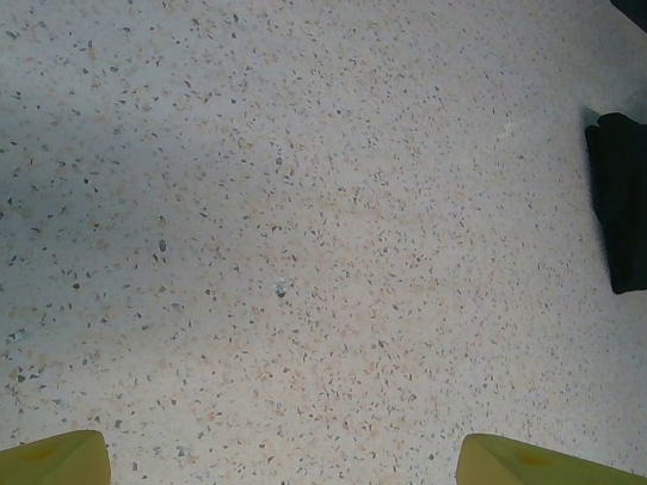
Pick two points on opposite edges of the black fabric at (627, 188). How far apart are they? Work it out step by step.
Physical size ≈ 17.2 cm
Edge pixels: (619, 114), (638, 289)
Size in pixels = sqrt((638 - 619)^2 + (289 - 114)^2) = 176 px
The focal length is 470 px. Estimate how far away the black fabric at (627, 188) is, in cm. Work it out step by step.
Depth = focal length * physical size / size in pixels = 470 * 17.2 / 176 = 45.9 cm
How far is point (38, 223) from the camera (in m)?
0.182
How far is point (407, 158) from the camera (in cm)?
31.2
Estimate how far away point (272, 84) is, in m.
0.260
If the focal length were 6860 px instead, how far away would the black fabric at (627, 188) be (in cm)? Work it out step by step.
Depth = focal length * physical size / size in pixels = 6860 * 17.2 / 176 = 670.4 cm
